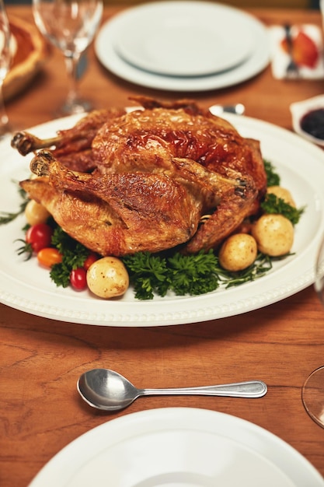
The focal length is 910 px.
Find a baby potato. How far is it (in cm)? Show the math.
Position in the image: (107, 278)
Edge pixels: (87, 271), (128, 285)
Apparent span = sqrt((128 - 87)^2 + (285 - 271)^2) = 43 px
Real span ≈ 4.6 cm
Distance from the camera = focal length * real span / apparent span = 910 * 4.6 / 43 = 97.3 cm
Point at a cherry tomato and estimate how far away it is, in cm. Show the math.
Position in the image: (39, 236)
Edge pixels: (32, 248), (47, 225)
Apparent span = sqrt((47 - 32)^2 + (248 - 225)^2) = 27 px
Real span ≈ 3.2 cm
Distance from the camera = focal length * real span / apparent span = 910 * 3.2 / 27 = 107.9 cm
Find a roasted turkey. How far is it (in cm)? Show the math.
Position in the image: (147, 179)
Edge pixels: (23, 181), (266, 179)
Apparent span = sqrt((266 - 23)^2 + (181 - 179)^2) = 243 px
Real span ≈ 26.2 cm
Distance from the camera = focal length * real span / apparent span = 910 * 26.2 / 243 = 98.1 cm
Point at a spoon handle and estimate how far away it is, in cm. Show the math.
Position in the image: (215, 390)
Edge pixels: (139, 391), (266, 388)
Apparent span = sqrt((266 - 139)^2 + (391 - 388)^2) = 127 px
Real span ≈ 12.5 cm
Distance from the camera = focal length * real span / apparent span = 910 * 12.5 / 127 = 89.6 cm
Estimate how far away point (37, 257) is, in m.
1.009
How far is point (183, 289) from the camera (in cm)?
96.4
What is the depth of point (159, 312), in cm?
92.0
